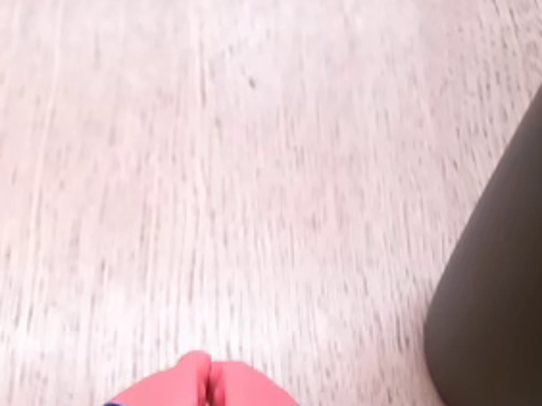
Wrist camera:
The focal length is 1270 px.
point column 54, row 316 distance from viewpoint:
31 cm
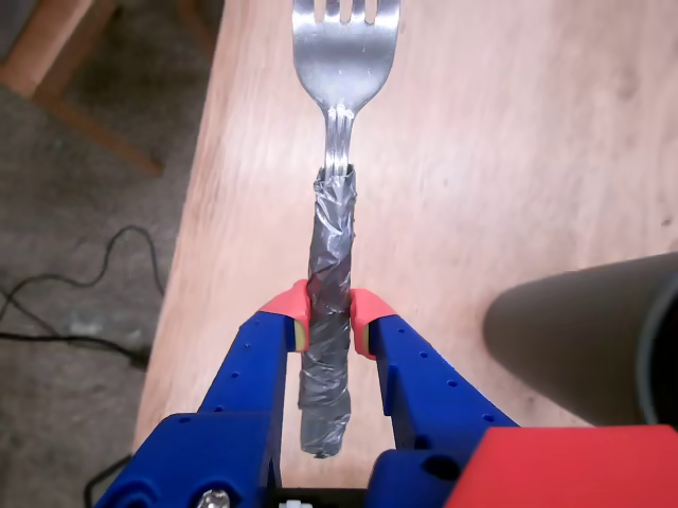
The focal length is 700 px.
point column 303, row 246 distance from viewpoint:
38 cm
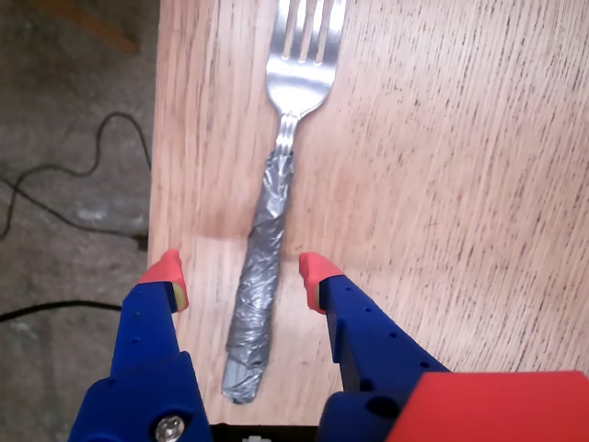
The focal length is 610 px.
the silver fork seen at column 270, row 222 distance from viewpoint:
21 cm
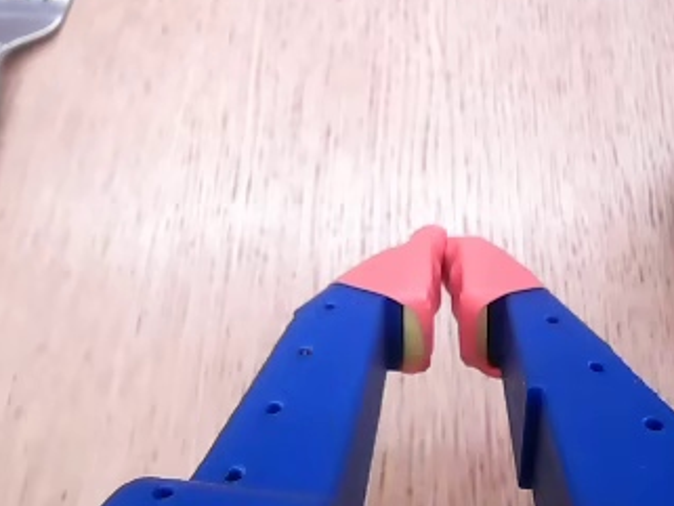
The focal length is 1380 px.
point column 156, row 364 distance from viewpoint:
28 cm
